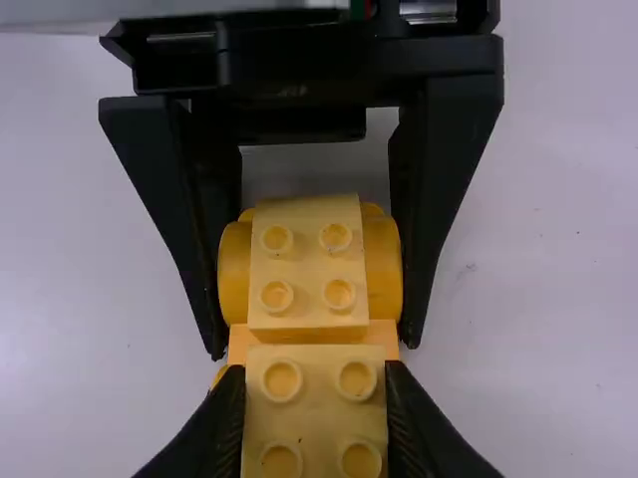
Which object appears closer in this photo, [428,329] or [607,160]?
[428,329]

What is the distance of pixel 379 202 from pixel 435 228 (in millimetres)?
56

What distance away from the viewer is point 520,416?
0.409ft

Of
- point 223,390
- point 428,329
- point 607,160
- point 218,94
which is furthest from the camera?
point 607,160

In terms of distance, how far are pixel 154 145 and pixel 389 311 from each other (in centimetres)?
7.7

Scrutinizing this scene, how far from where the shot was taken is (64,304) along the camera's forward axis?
0.147 metres

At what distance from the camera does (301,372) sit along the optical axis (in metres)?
0.089

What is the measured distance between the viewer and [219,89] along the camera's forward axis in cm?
9.4

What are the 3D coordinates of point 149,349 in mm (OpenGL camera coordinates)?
(-61, -38, -139)

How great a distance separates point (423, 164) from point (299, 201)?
0.123 ft

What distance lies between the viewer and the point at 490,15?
3.64 inches

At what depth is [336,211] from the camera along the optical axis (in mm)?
111

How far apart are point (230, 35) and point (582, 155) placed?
0.504 ft

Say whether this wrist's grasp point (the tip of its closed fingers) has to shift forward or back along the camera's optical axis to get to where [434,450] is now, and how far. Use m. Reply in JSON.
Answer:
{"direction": "back", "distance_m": 0.037}

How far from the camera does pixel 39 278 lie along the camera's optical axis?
152 mm

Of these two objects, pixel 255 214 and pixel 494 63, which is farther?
pixel 255 214

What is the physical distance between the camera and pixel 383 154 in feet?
0.555

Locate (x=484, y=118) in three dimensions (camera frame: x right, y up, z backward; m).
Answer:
(0.038, 0.029, -0.089)

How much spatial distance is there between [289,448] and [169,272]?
3.56 inches

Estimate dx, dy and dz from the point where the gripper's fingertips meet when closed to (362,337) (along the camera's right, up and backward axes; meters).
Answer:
(0.010, 0.010, -0.009)

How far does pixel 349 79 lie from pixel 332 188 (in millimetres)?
77

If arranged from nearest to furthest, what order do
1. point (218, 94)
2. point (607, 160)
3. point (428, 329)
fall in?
point (218, 94), point (428, 329), point (607, 160)

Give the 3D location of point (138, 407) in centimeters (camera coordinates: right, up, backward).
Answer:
(-6.2, -5.6, -13.1)

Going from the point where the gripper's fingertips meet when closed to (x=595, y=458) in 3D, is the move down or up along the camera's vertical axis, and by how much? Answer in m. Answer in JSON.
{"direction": "down", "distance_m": 0.031}

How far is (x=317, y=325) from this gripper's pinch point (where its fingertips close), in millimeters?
15

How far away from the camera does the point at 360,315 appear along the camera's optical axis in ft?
0.328

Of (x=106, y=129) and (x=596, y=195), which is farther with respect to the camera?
(x=596, y=195)
